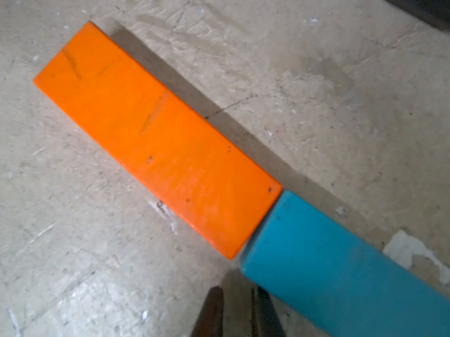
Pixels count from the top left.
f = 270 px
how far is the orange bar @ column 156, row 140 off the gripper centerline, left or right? left by 2.7 centimeters
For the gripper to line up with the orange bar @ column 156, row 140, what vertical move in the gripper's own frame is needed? up by 4.9 centimeters
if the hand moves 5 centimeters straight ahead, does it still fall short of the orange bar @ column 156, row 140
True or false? false
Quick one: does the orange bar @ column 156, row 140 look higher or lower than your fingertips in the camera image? higher
